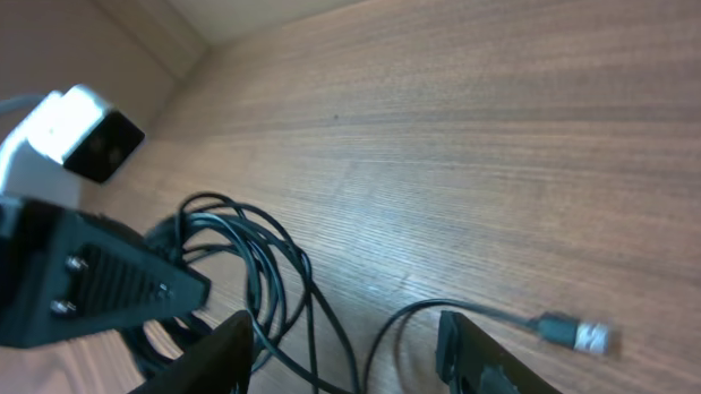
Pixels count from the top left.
<question>Where along the depth axis is the surface at 118,230, counting from the camera?
A) 32.2 cm
B) 19.6 cm</question>
<answer>B) 19.6 cm</answer>
<question>From the surface at 14,337, how far is the surface at 693,279?
A) 31.8 cm
B) 14.6 cm</question>
<answer>A) 31.8 cm</answer>
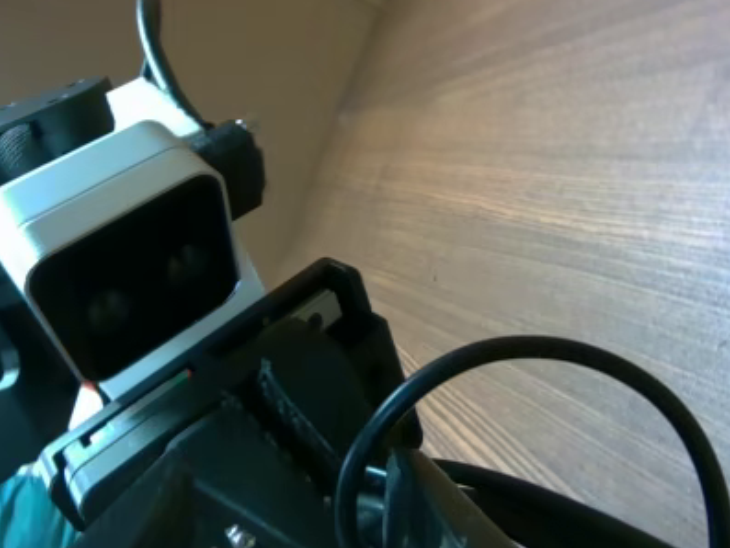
<question>Where along the depth axis is the surface at 68,510, counting from the camera?
A) 13.4 cm
B) 8.3 cm</question>
<answer>A) 13.4 cm</answer>
<question>From the surface at 146,201, how far is the surface at 477,76?
A) 20.2 cm
B) 47.9 cm
C) 31.1 cm
D) 13.1 cm</question>
<answer>B) 47.9 cm</answer>
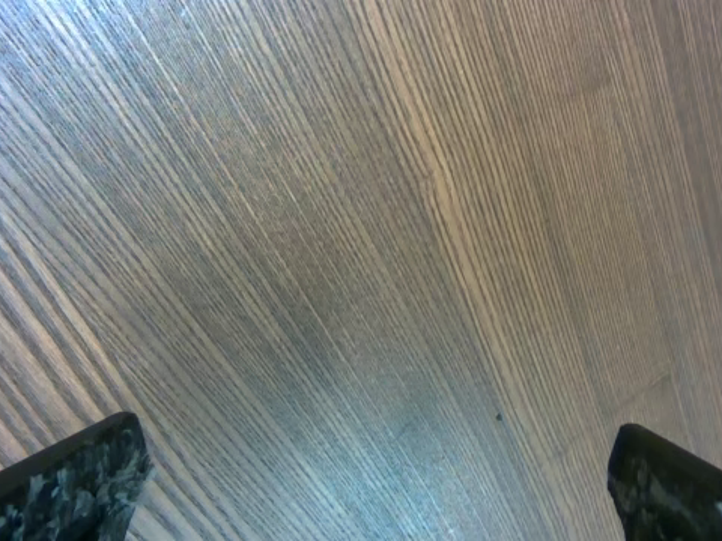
<question>Where along the depth axis is the surface at 548,489, counting from the camera?
A) 24.8 cm
B) 16.0 cm</question>
<answer>A) 24.8 cm</answer>
<question>From the surface at 81,259, how far is the surface at 313,65?
A) 15.0 cm
B) 23.6 cm
C) 37.2 cm
D) 9.5 cm</question>
<answer>D) 9.5 cm</answer>
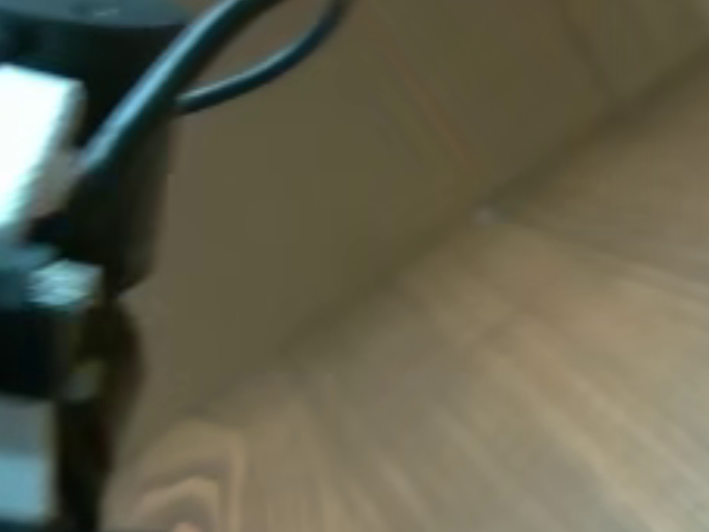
<question>Where along the depth axis is the surface at 331,384, counting from the camera?
A) 155.2 cm
B) 77.9 cm</question>
<answer>B) 77.9 cm</answer>
<question>From the surface at 548,138, how far is the surface at 405,393?
A) 34.5 cm
B) 276.5 cm
C) 138.2 cm
D) 69.1 cm</question>
<answer>A) 34.5 cm</answer>
